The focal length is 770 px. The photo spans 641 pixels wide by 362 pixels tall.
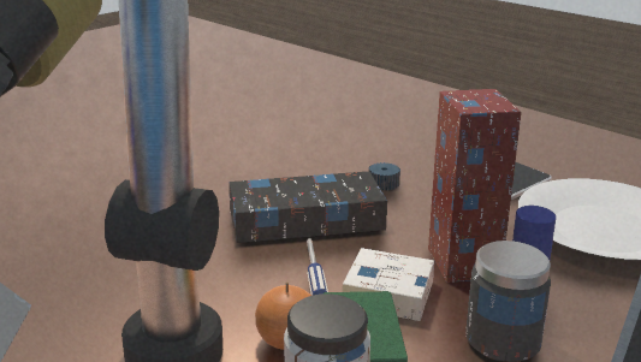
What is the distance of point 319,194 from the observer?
3.090 feet

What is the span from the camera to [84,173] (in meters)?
1.085

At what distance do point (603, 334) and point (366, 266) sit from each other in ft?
0.787

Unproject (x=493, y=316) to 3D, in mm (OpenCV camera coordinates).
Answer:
(156, 122, 703)

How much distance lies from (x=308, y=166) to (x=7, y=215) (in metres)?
0.415

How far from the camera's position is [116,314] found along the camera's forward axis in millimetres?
782

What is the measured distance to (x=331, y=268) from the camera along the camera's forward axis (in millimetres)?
866

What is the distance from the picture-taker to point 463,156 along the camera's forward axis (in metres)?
0.780

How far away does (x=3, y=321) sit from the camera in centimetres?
35.2

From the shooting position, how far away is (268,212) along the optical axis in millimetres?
904

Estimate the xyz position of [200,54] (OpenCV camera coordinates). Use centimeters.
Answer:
(-25.9, -27.2, 163.4)

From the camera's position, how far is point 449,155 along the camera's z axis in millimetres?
805

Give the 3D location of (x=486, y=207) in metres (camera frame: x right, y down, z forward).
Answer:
(0.173, 0.027, 0.810)

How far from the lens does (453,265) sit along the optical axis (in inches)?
32.87
